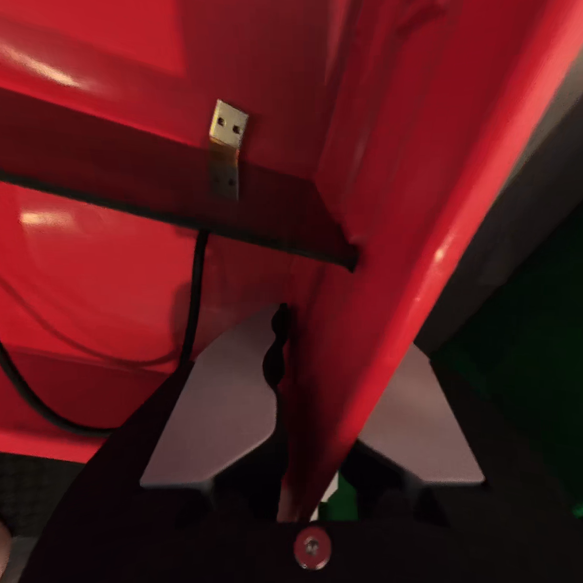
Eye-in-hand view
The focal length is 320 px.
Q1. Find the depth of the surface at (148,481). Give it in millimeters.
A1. The depth of the surface at (148,481) is 62 mm.

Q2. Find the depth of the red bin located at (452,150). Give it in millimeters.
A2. The depth of the red bin located at (452,150) is 49 mm.

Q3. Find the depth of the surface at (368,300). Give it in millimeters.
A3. The depth of the surface at (368,300) is 66 mm.

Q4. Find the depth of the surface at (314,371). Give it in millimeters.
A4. The depth of the surface at (314,371) is 90 mm.

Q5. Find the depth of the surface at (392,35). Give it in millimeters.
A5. The depth of the surface at (392,35) is 83 mm.

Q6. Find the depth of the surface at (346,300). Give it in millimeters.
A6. The depth of the surface at (346,300) is 78 mm.

